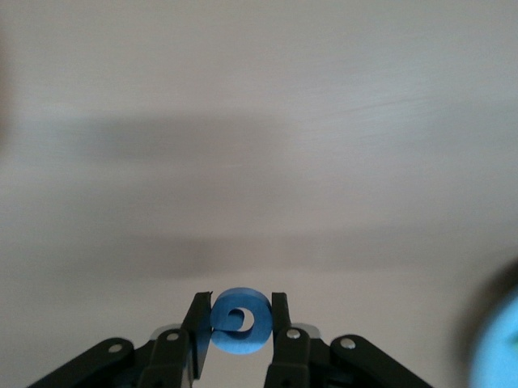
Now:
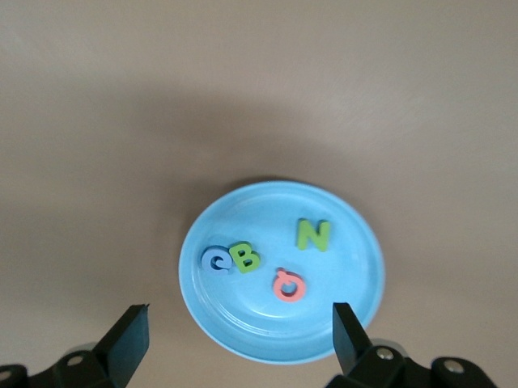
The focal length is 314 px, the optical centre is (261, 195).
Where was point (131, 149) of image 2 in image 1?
[367, 262]
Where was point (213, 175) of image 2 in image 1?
[470, 267]
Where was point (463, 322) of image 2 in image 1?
out of view
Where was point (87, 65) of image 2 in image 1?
[306, 178]
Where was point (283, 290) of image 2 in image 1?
out of view
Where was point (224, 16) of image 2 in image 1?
[477, 83]
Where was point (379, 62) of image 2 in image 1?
out of view
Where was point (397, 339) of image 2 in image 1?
out of view
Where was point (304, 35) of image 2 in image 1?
out of view
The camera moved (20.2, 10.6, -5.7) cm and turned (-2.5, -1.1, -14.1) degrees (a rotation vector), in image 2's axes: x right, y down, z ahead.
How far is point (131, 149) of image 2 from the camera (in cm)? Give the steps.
In image 1: (367, 262)
Lens distortion: small
Without the rotation = (367, 262) rotated by (2.5, 1.1, 14.1) degrees = (355, 273)
Parallax in x = 355 − 131 = 224 px
Pixels from centre = 355 − 261 = 94 px
Depth = (focal length × move right − pixels from centre × move ahead) ÷ parallax = (314 × 20.2 − 94 × (-5.7)) ÷ 224 = (6342.8 − (-535.8)) ÷ 224 = 6878.6 ÷ 224 = 30.7 cm
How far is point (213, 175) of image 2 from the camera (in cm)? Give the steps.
In image 1: (470, 267)
Lens distortion: small
Without the rotation = (470, 267) rotated by (2.5, 1.1, 14.1) degrees = (454, 303)
Parallax in x = 454 − 213 = 241 px
Pixels from centre = 454 − 261 = 193 px
Depth = (focal length × move right − pixels from centre × move ahead) ÷ parallax = (314 × 20.2 − 193 × (-5.7)) ÷ 241 = (6342.8 − (-1100.1)) ÷ 241 = 7442.9 ÷ 241 = 30.9 cm
